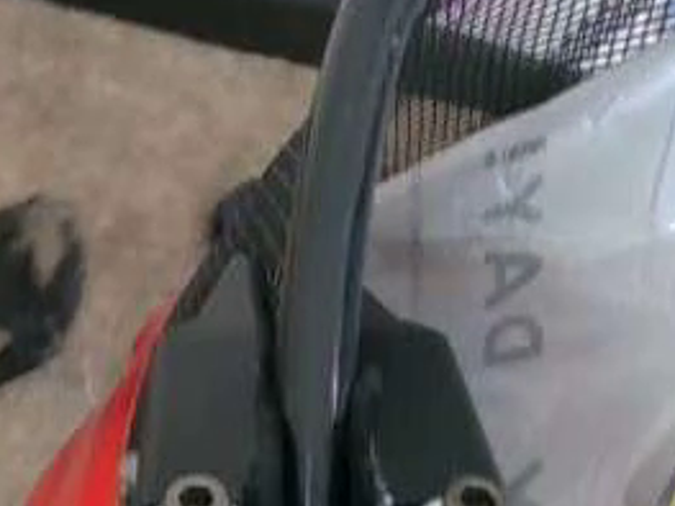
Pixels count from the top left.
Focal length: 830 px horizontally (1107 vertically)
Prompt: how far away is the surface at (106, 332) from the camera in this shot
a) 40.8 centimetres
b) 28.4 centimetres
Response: a

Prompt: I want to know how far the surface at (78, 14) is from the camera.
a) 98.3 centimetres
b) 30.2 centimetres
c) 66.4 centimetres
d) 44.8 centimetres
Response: d

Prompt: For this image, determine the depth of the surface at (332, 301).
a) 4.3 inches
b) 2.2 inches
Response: a

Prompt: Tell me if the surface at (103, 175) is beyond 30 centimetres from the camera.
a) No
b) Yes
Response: b

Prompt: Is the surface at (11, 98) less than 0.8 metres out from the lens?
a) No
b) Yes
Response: b

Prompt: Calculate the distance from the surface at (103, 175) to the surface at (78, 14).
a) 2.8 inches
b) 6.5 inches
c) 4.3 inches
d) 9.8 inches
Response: a

